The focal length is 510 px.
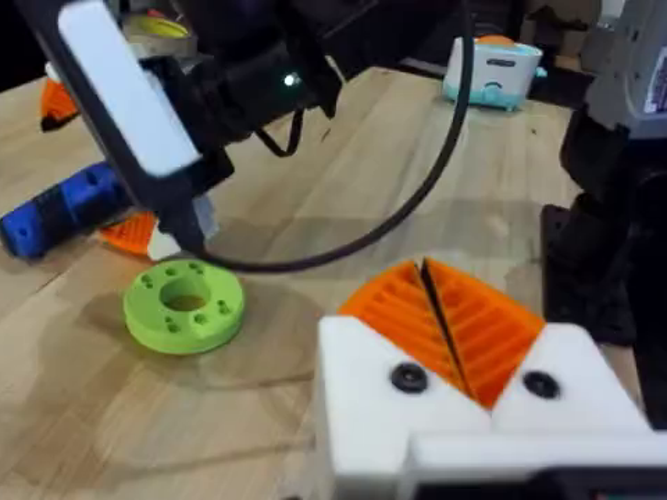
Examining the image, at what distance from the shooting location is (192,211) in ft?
0.811

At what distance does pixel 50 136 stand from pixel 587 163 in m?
0.554

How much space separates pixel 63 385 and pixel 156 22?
63.0 centimetres

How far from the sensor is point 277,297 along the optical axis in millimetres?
408

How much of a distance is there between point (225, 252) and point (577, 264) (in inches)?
12.37

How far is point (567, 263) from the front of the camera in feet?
1.554

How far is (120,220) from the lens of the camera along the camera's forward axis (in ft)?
1.528

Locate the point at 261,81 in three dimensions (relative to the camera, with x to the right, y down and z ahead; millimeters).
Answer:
(-45, -105, 314)

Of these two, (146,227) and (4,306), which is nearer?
(4,306)

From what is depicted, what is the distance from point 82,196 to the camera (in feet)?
1.395

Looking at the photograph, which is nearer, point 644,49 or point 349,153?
point 644,49

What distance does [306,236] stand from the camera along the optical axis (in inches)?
18.98

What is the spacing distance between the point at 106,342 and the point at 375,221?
0.283m

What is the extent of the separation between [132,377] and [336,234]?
238 millimetres

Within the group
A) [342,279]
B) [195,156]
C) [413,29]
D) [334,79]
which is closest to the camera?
[195,156]

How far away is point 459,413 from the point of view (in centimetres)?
10.8

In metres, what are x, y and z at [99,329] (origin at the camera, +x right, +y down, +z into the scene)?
(-0.168, 0.057, 0.353)

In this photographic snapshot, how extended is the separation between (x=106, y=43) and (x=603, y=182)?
0.366 metres

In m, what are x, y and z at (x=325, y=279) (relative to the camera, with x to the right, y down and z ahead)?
(-0.007, 0.026, 0.435)

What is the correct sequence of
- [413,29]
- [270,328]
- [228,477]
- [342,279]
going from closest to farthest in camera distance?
[228,477] < [413,29] < [270,328] < [342,279]

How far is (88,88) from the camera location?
0.712 ft

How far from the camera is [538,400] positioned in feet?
0.370

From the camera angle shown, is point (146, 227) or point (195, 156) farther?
point (146, 227)
